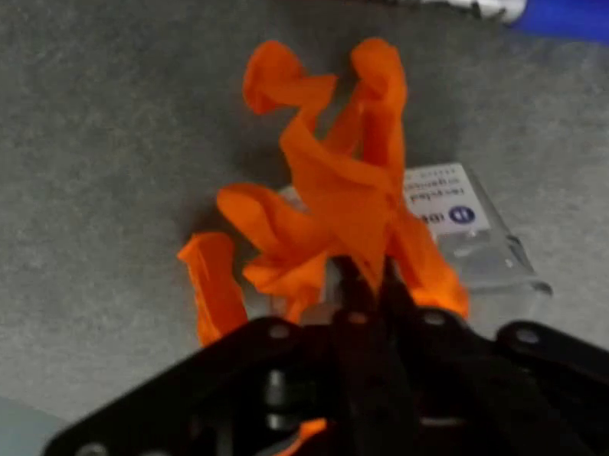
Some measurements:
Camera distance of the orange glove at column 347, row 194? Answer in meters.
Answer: Maybe 0.165 m.
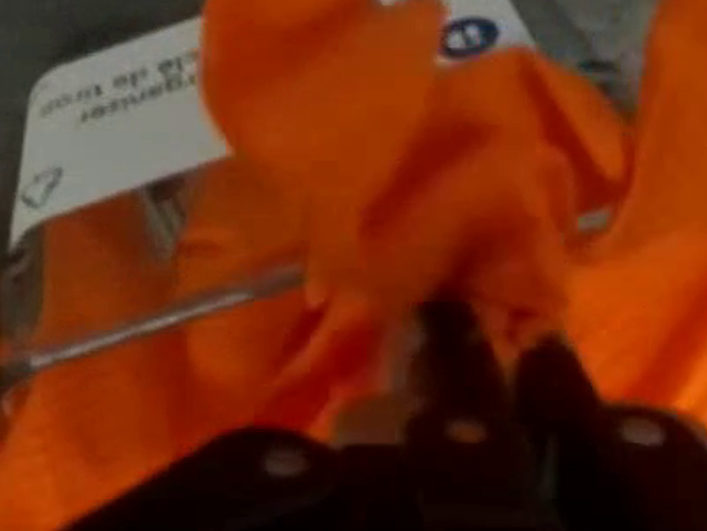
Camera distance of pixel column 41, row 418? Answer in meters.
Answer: Maybe 0.168 m.
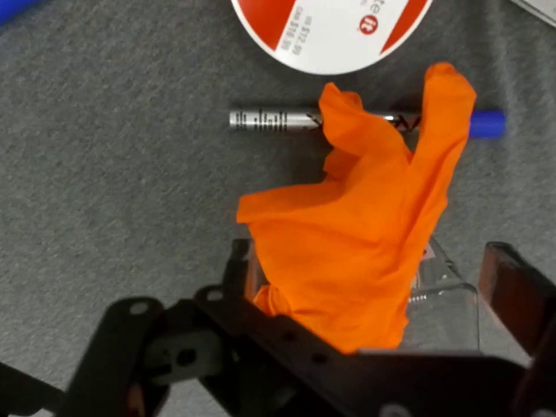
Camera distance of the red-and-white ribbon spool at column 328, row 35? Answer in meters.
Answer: Maybe 0.200 m.
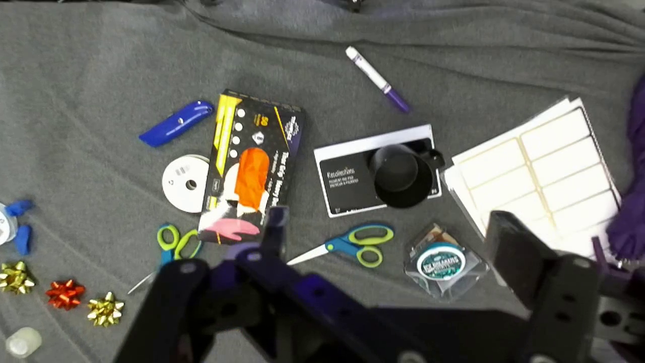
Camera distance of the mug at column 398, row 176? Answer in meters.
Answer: Maybe 0.588 m.
